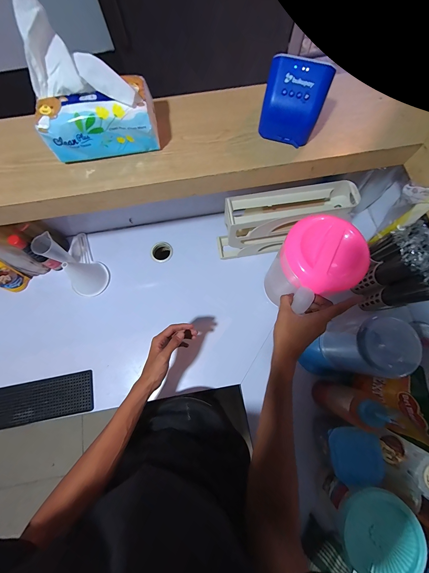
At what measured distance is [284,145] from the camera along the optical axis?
0.42m

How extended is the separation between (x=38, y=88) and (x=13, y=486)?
1.91m

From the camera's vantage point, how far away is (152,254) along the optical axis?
0.68m

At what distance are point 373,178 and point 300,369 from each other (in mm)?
523

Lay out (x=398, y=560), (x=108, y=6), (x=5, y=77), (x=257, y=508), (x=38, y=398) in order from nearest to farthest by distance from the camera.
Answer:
1. (x=257, y=508)
2. (x=398, y=560)
3. (x=38, y=398)
4. (x=108, y=6)
5. (x=5, y=77)

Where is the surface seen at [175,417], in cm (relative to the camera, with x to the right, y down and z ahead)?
(-8.5, 28.6, 50.0)

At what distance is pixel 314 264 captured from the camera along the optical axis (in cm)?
40.7

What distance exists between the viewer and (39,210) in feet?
1.36

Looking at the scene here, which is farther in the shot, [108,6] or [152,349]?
[108,6]

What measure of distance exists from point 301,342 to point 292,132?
1.197 ft

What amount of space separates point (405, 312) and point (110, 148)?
820 mm

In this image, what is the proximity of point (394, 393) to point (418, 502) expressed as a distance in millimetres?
275

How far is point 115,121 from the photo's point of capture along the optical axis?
360 mm

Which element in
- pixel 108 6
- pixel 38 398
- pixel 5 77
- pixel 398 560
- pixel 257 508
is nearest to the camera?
pixel 257 508

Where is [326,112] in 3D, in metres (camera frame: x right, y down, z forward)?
(0.217, -0.337, 0.445)

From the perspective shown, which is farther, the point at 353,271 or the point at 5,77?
the point at 5,77

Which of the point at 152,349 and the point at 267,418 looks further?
the point at 152,349

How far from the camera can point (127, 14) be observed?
106.2cm

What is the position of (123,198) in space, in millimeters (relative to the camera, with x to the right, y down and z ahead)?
(-171, -165, 428)

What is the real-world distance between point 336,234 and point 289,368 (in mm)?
258

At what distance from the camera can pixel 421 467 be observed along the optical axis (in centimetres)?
48.7

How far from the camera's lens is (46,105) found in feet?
1.13

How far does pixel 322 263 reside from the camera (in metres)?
0.41
